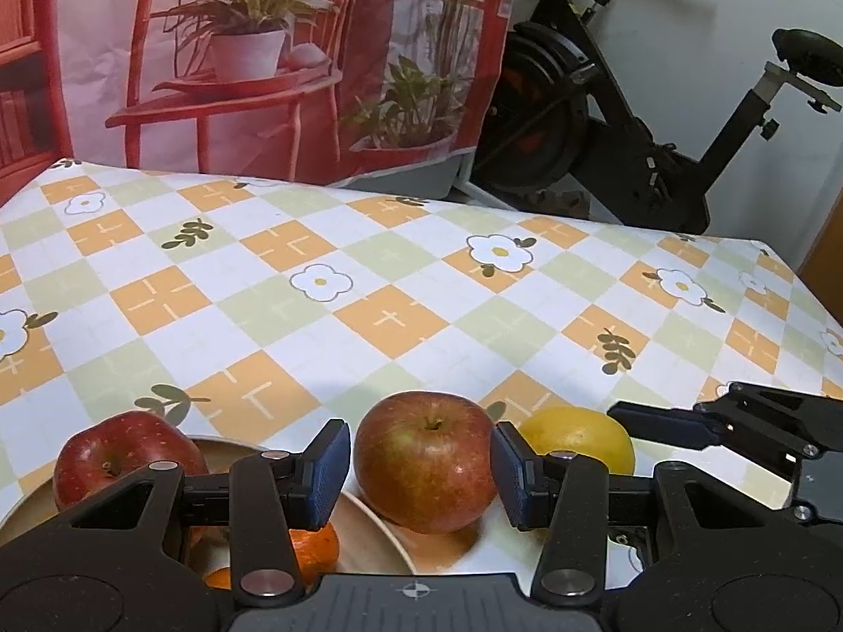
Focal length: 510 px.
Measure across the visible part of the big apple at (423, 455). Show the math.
Actual size ≈ 6.2 cm
Endpoints: (421, 390), (427, 534)
Size in pixels = √((427 - 421)² + (534 - 390)²) = 144 px
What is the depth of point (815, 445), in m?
0.170
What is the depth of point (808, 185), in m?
1.049
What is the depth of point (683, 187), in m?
1.070
